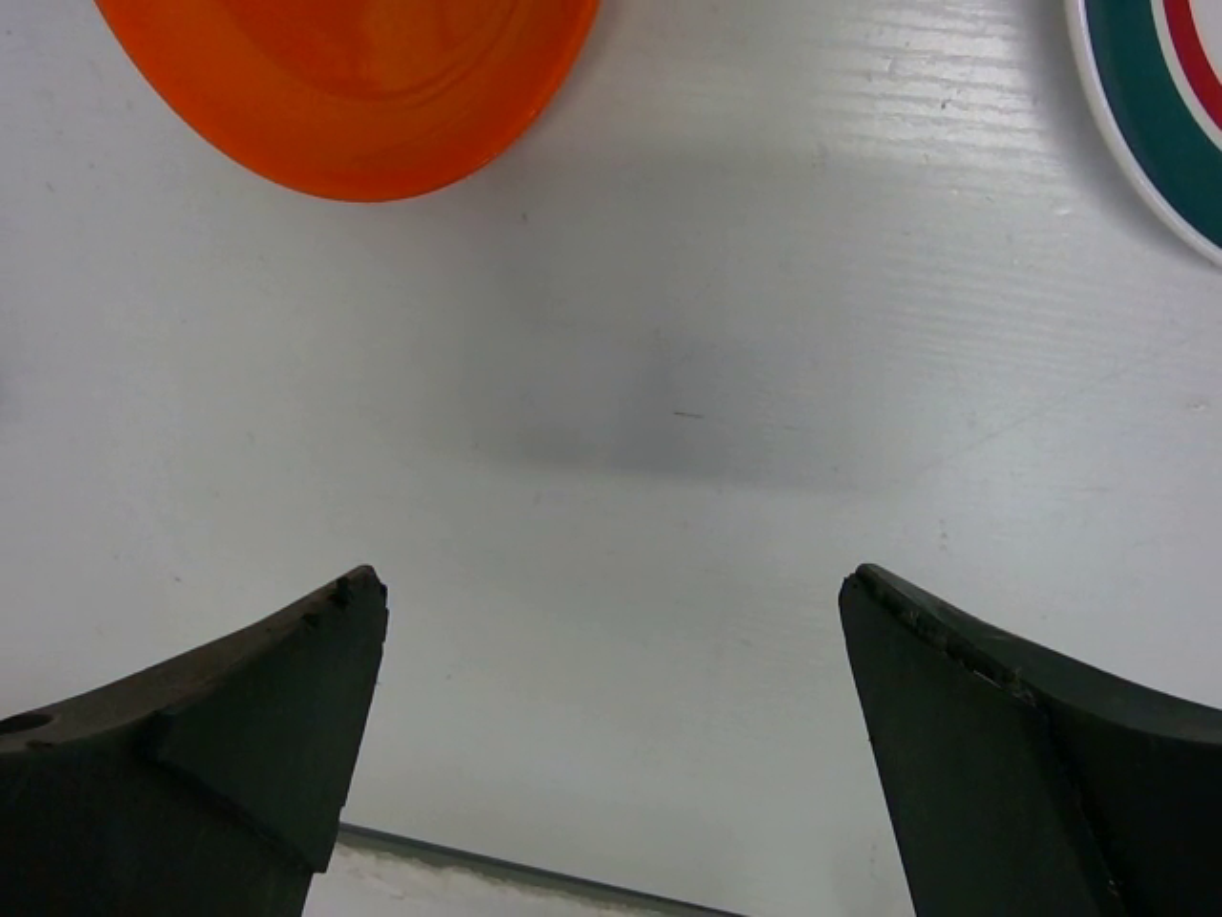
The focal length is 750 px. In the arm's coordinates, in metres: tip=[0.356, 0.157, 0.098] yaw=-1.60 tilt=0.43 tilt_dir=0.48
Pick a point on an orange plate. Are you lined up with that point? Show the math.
Orange plate: pixel (342, 86)
Going straight down, the gripper lands at: (685, 385)
Gap right in the picture: about -0.098 m
Gap up in the picture: about 0.088 m
Picture right, in the arm's axes = (cos(yaw), sin(yaw)) = (cos(-1.60), sin(-1.60)) = (-0.029, -1.000)
Picture up, in the arm's axes = (-sin(yaw), cos(yaw)) = (1.000, -0.029)
Move = gap right * picture right + gap up * picture up = -0.098 * (-0.029, -1.000) + 0.088 * (1.000, -0.029) = (0.091, 0.095) m
Goal = tip + move = (0.356, 0.157) + (0.091, 0.095) = (0.447, 0.252) m
Length of the move = sqrt(0.091^2 + 0.095^2) = 0.132 m
Lined up (within 0.02 m)? 0.132 >= 0.02, so no
